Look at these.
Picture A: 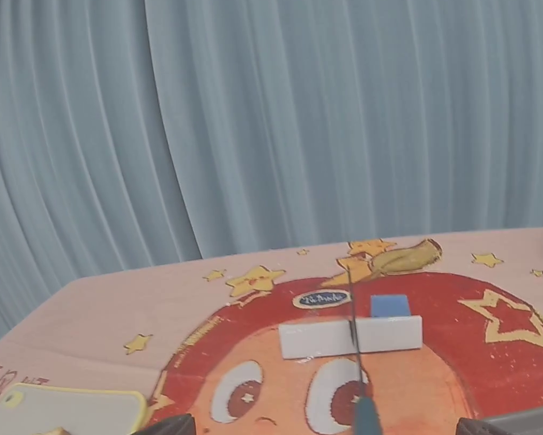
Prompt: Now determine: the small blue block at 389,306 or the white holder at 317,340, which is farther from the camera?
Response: The small blue block is deeper.

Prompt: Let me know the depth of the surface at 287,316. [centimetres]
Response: Roughly 27.6 centimeters from the viewpoint.

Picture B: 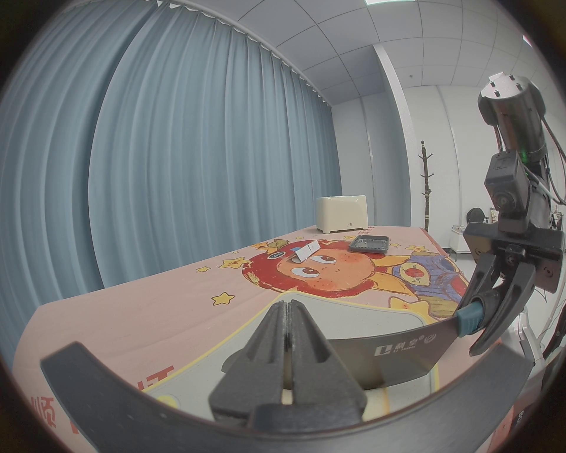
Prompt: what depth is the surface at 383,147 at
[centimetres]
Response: The surface at 383,147 sits about 222.9 centimeters away.

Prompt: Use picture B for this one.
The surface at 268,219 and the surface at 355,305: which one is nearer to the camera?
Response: The surface at 355,305, it seems.

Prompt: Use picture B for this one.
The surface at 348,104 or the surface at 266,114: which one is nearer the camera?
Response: The surface at 266,114.

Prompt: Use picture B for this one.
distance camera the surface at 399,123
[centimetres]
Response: Somewhere near 125.9 centimeters.

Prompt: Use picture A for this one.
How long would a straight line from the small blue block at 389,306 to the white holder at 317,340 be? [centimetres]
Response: Close to 9.1 centimeters.

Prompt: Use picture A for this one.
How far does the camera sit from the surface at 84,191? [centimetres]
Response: About 122.0 centimeters from the camera.

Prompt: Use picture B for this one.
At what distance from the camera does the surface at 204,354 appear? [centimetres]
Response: 11.3 centimeters from the camera.

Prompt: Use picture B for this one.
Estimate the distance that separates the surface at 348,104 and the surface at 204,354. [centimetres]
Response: approx 370.4 centimeters

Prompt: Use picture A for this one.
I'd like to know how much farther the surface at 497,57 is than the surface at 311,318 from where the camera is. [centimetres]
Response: 37.8 centimeters behind.

